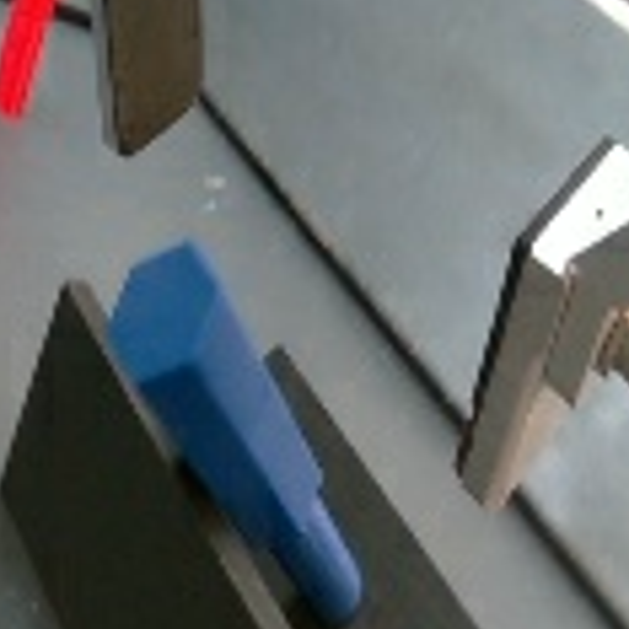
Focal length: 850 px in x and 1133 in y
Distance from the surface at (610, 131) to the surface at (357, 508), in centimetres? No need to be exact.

29 centimetres

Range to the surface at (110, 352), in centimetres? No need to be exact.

18 centimetres

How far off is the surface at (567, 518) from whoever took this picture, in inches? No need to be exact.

14 inches

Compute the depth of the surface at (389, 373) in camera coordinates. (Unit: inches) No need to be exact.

16 inches

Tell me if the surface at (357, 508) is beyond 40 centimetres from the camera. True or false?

False

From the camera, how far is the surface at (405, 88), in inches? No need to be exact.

19 inches

